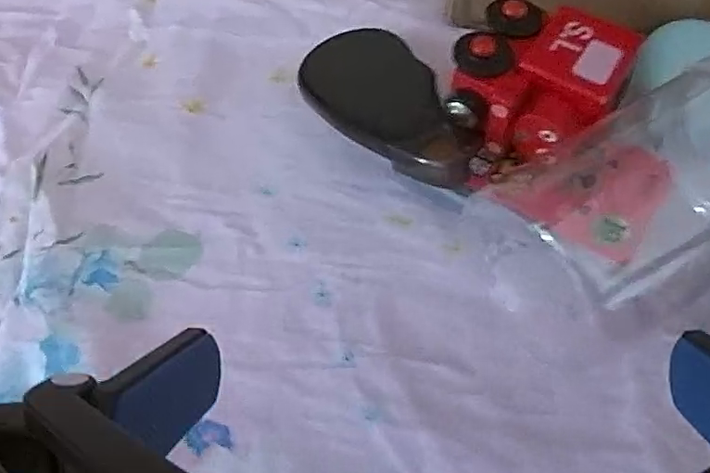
Input: How wide is the red toy truck near (534, 79), so I know how far to open the claw? (in cm) Roughly is fine.
Output: 5
